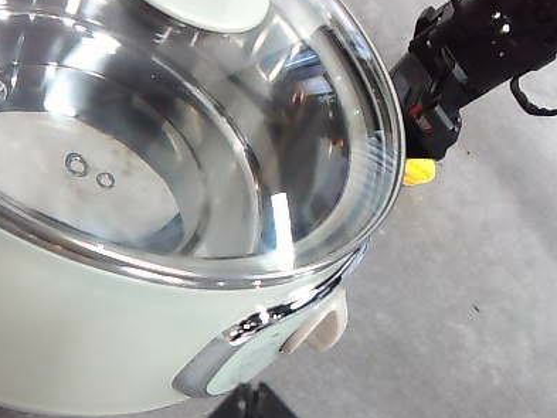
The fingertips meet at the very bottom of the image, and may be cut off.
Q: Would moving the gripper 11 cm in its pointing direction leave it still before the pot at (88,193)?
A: yes
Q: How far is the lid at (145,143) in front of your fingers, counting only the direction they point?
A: roughly 255 mm
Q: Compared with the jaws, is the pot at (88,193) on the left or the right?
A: left
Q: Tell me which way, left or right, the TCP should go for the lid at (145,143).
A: left
